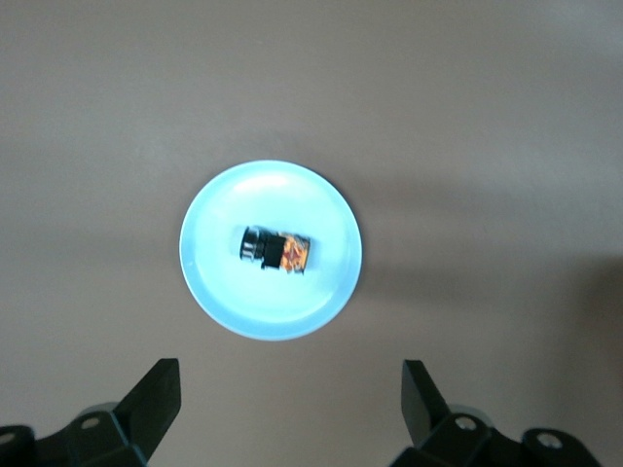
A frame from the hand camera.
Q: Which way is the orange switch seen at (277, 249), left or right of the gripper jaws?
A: Left
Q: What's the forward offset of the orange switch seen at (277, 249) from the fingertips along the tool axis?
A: About 208 millimeters
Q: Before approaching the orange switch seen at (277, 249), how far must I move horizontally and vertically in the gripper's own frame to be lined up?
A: Left 26 millimeters / up 33 millimeters
